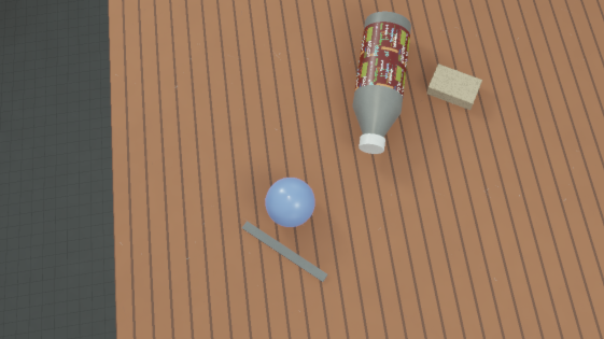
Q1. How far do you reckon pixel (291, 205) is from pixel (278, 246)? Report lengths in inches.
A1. 2.5 inches

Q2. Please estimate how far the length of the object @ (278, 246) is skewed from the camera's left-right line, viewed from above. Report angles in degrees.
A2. 35 degrees

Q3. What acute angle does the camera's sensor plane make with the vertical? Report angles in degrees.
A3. 69 degrees

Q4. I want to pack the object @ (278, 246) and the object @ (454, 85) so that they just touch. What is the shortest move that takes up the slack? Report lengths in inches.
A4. 10.2 inches

